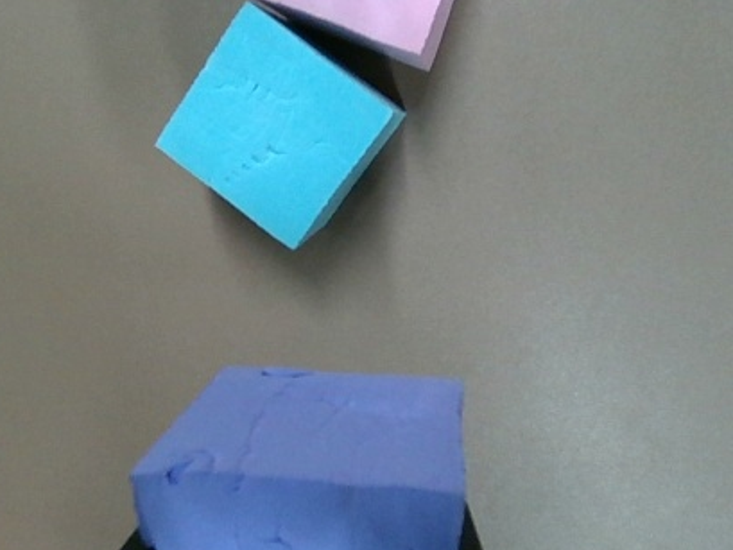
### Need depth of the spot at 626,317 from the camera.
About 29 centimeters.

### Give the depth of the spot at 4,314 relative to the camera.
It's about 33 centimeters away.

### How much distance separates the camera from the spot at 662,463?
30 centimeters from the camera.

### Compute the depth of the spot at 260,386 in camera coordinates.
The depth is 16 centimeters.

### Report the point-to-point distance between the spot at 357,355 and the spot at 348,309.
roughly 2 centimeters

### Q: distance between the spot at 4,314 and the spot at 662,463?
Close to 31 centimeters.

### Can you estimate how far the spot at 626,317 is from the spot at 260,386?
I get 19 centimeters.

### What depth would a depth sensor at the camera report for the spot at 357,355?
It's 31 centimeters away.

